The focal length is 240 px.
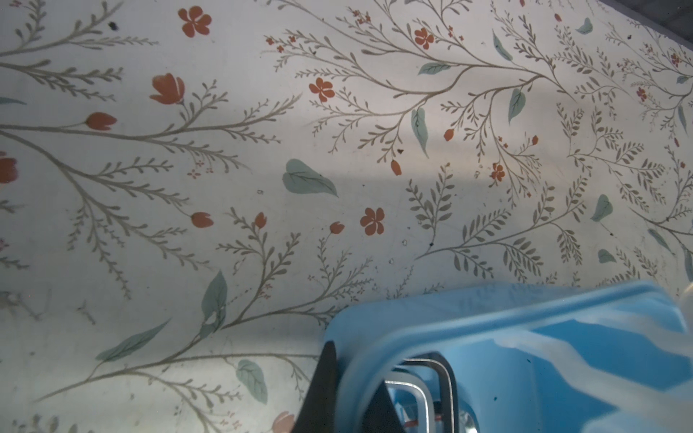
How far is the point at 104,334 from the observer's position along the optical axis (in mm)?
106

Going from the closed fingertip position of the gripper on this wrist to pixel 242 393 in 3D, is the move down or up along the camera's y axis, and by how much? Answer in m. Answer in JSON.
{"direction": "down", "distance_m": 0.030}

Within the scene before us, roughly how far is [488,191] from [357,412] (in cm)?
16.4

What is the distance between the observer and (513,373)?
0.507 ft

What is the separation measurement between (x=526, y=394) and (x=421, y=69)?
21.5 centimetres

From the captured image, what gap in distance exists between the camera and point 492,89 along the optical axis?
0.191 m

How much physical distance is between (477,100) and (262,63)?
155 mm

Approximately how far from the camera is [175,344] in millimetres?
113

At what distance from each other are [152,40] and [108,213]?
8.5cm

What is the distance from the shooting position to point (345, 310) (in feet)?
0.450

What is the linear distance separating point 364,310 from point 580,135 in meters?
0.243

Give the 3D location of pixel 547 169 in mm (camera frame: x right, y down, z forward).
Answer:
(164, -36, 198)

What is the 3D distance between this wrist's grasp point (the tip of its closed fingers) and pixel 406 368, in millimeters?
57

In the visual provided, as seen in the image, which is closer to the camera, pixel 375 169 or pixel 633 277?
pixel 375 169

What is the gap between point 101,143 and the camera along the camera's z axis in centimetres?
11.4

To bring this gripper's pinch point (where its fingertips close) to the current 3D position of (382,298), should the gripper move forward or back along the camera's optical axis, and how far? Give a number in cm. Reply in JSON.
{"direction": "forward", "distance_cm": 5.1}

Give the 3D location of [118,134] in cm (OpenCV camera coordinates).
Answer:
(-10.9, -3.7, 11.6)

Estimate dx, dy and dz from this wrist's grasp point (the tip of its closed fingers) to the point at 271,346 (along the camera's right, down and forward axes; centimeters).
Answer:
(-3.8, 1.1, 3.1)

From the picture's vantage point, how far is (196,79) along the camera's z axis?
0.423ft

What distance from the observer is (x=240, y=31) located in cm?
13.9

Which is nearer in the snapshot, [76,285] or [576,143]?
[76,285]

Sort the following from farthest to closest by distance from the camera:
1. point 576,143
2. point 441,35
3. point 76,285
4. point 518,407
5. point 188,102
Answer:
point 576,143 → point 441,35 → point 518,407 → point 188,102 → point 76,285

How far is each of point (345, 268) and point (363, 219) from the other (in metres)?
0.029

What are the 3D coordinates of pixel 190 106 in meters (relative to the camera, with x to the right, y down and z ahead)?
(-0.082, -0.054, 0.127)

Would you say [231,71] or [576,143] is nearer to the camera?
[231,71]

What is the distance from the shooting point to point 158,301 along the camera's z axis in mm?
113

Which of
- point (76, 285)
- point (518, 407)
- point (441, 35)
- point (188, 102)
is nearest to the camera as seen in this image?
point (76, 285)
